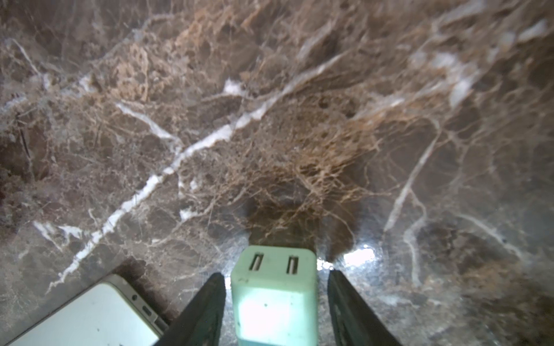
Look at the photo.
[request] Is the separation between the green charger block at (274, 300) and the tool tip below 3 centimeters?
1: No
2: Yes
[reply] 2
